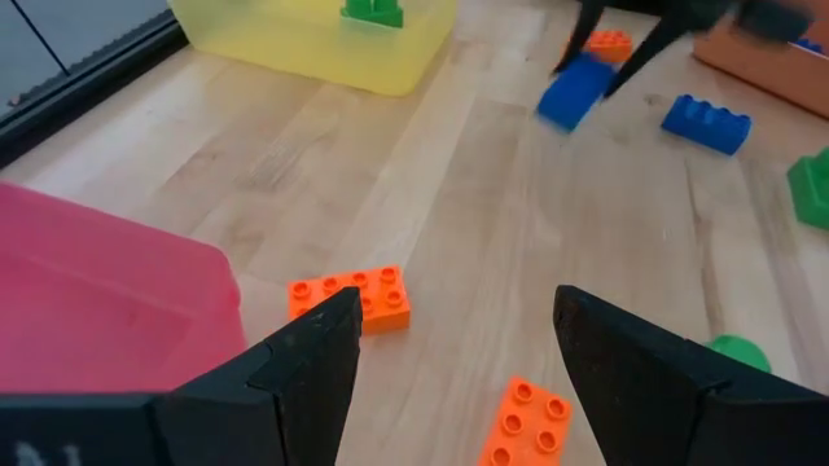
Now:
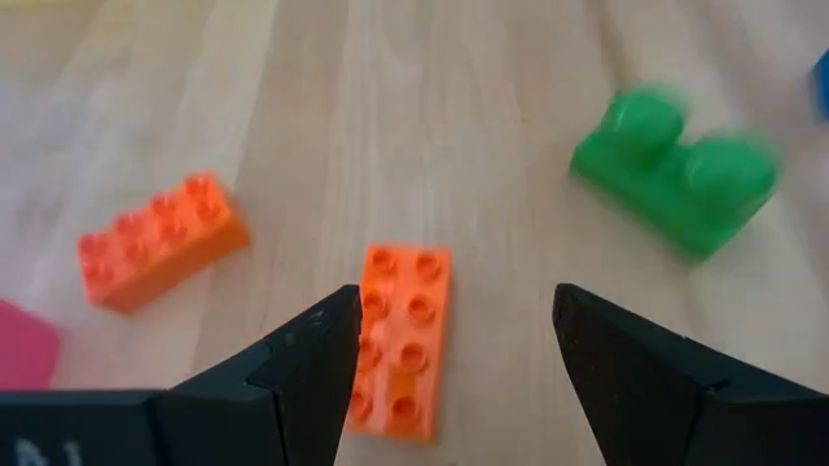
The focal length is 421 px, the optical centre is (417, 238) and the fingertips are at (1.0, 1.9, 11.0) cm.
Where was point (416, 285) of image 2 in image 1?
[547, 421]
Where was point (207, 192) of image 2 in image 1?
[395, 282]
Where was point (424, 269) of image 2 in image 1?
[553, 411]
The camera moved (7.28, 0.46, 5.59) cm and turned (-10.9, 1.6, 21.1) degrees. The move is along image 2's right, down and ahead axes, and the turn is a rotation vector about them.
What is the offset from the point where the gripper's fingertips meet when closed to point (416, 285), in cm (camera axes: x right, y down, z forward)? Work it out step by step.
Match in image 1: (547, 421)
Lens distortion: small
With the camera's turn undone = (547, 421) rotated by (10.9, -1.6, -21.1) degrees = (568, 280)
Parallax in x = 568 - 416 = 152 px
Pixels from centre = 568 - 417 = 151 px
Depth = (focal length * move right - pixels from centre * move ahead) / parallax = (421 * 7.28 - 151 * 5.59) / 152 = (3064.88 - 844.09) / 152 = 2220.79 / 152 = 14.6 cm
Right of the camera = (x - centre x) * depth / focal length = (416 - 417) * 14.6 / 421 = 0.0 cm
Down from the camera = (y - centre y) * depth / focal length = (285 - 238) * 14.6 / 421 = 1.6 cm
From the fingertips = (right, down, depth) - fingertips = (0.0, 1.6, 14.6) - (1.0, 1.9, 11.0) = (-1.0, -0.3, 3.6) cm
Between the fingers? no
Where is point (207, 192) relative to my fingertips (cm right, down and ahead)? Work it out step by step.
Match in image 1: (395, 282)
Lens distortion: small
With the camera's turn undone = (395, 282) rotated by (10.9, -1.6, -21.1) degrees = (386, 211)
Parallax in x = 386 - 207 = 179 px
Pixels from centre = 386 - 417 = -31 px
Depth = (focal length * move right - pixels from centre * move ahead) / parallax = (421 * 7.28 - (-31) * 5.59) / 179 = (3064.88 - (-173.29)) / 179 = 3238.17 / 179 = 18.1 cm
Right of the camera = (x - centre x) * depth / focal length = (207 - 417) * 18.1 / 421 = -9.0 cm
Down from the camera = (y - centre y) * depth / focal length = (192 - 238) * 18.1 / 421 = -2.0 cm
From the fingertips = (right, down, depth) - fingertips = (-9.0, -2.0, 18.1) - (1.0, 1.9, 11.0) = (-10.0, -3.9, 7.1) cm
Between the fingers? no
